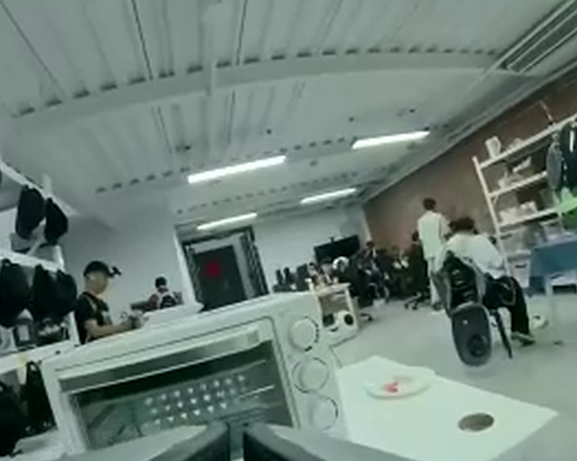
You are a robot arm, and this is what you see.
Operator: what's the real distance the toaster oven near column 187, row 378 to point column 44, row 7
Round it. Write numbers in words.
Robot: Two hundred twenty-two centimetres.
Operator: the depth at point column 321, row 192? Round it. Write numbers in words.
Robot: Five hundred seven centimetres.
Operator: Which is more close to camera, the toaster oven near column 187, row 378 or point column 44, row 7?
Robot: The toaster oven near column 187, row 378.
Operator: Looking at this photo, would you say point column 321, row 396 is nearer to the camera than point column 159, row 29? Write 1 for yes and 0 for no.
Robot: 1
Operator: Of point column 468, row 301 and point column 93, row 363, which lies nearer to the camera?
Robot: Point column 93, row 363.
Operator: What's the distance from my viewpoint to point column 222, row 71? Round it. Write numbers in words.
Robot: Two hundred sixty-four centimetres.
